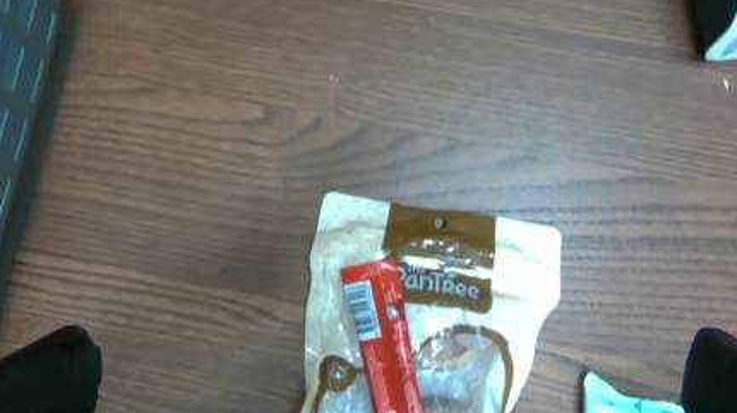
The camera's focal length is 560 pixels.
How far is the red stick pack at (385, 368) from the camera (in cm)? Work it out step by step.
True size ≈ 2.7 cm
Endpoints: (367, 373), (413, 362)
Apparent size = √((413 − 367)² + (373 − 362)²) = 47 px
Depth = focal length × true size / apparent size = 560 × 2.7 / 47 = 32.2 cm
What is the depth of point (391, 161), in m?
0.371
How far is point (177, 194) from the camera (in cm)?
36.4
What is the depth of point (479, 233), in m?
0.352
